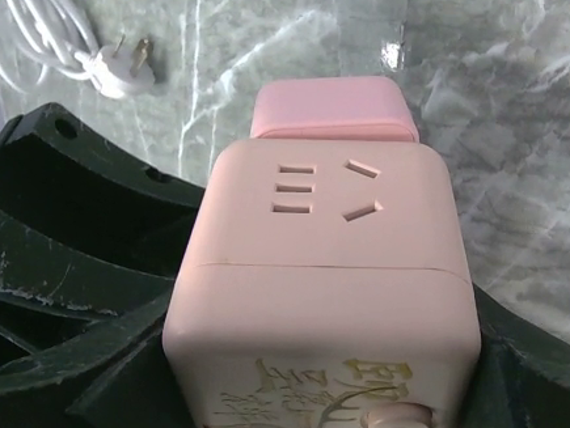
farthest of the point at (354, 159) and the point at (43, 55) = The point at (43, 55).
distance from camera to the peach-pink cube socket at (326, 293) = 0.09 m.
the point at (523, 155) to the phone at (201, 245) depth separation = Not in view.
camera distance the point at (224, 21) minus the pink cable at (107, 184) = Not visible.
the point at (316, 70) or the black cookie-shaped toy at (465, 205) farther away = No black cookie-shaped toy visible.
